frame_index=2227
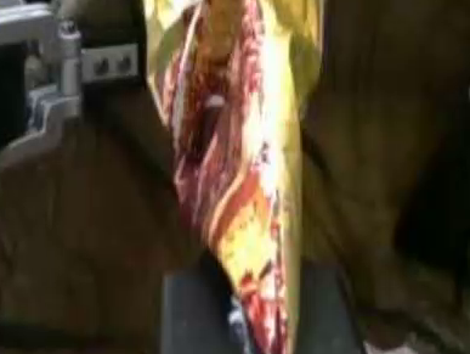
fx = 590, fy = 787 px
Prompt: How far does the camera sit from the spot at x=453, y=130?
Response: Roughly 29.3 cm.

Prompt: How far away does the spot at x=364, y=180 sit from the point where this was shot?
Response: Roughly 32.1 cm.

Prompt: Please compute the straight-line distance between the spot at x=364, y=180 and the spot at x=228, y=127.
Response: Roughly 21.7 cm.

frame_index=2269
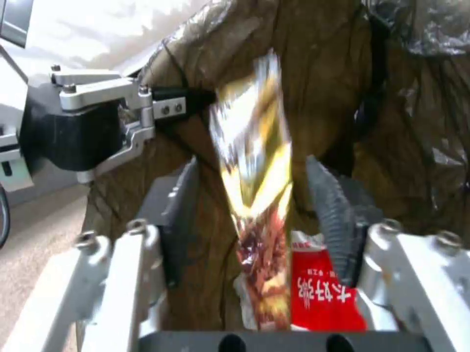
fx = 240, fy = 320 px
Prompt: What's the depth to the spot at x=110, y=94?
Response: Roughly 13.5 cm.

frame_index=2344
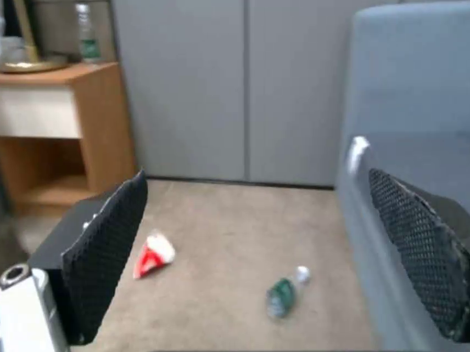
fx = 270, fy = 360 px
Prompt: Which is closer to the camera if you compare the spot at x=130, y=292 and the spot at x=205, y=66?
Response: The spot at x=130, y=292.

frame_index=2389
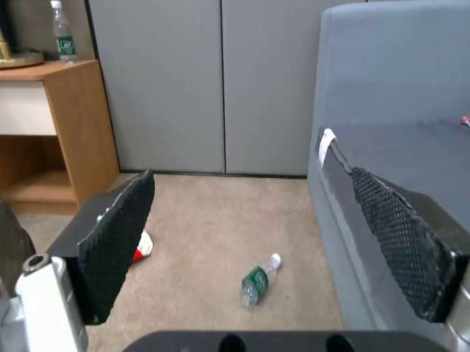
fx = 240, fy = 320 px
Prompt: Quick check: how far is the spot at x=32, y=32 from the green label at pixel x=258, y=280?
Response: Roughly 122.8 cm.

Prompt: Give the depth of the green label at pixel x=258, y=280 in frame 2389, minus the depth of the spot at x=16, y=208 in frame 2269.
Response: -15.2 cm.

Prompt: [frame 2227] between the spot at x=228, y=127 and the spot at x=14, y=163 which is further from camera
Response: The spot at x=14, y=163.

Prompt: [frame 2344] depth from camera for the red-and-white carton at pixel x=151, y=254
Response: Roughly 85.4 cm.

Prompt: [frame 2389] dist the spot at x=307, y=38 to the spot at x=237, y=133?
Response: Roughly 41.2 cm.

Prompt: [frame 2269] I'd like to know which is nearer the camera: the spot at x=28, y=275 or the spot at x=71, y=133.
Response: The spot at x=71, y=133.

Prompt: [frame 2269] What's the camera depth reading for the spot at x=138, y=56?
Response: Roughly 68.9 cm.

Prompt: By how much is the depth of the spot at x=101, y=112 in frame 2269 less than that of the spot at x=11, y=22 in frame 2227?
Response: 5.5 cm.

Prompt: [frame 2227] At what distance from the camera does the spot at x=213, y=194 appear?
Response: Roughly 11.7 cm.

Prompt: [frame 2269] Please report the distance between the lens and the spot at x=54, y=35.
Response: Roughly 58.0 cm.

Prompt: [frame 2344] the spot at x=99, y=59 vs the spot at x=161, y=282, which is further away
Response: The spot at x=99, y=59.

